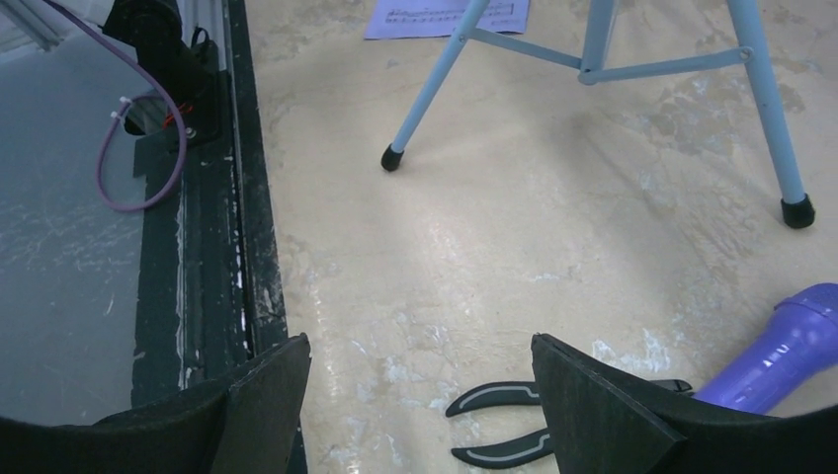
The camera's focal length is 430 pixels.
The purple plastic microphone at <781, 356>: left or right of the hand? right
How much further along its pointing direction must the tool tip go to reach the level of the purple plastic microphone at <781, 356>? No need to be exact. approx. 3 in
